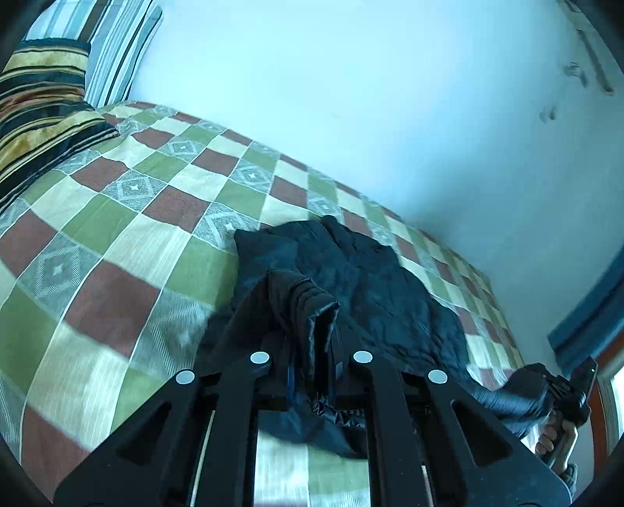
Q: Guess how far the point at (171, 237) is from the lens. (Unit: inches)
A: 12.2in
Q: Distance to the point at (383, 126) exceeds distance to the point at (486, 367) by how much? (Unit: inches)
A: 10.2in
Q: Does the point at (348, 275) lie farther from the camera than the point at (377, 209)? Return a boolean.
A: False
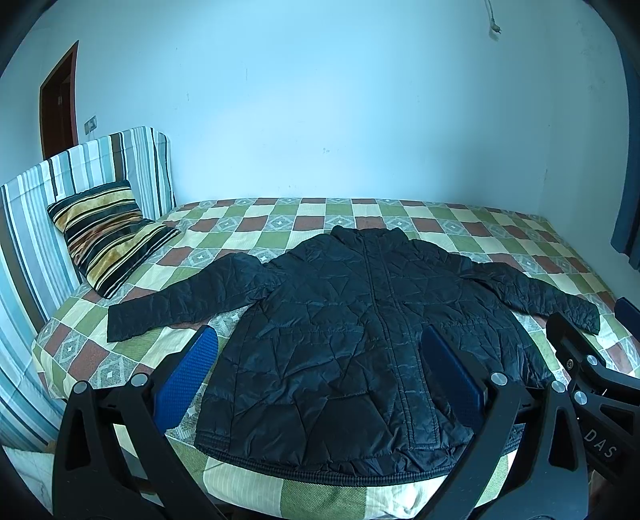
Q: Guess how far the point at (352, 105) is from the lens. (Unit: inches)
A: 31.6in
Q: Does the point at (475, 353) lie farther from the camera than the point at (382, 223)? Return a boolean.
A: False
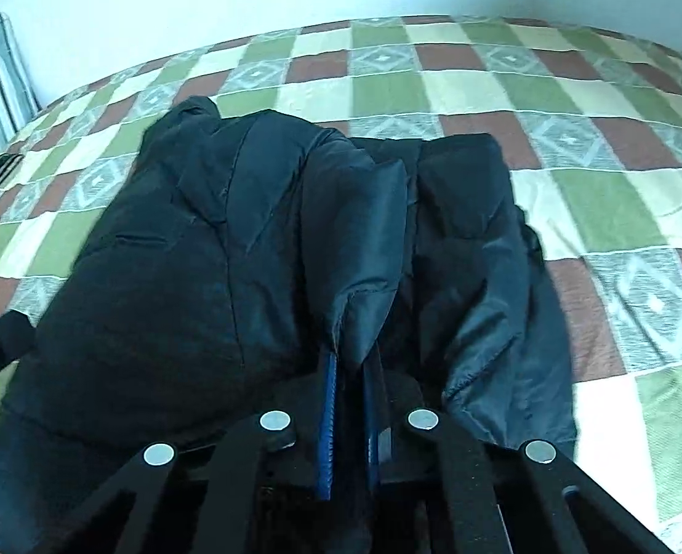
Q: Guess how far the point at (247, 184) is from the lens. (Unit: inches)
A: 6.3in
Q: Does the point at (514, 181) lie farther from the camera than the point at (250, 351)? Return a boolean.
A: True
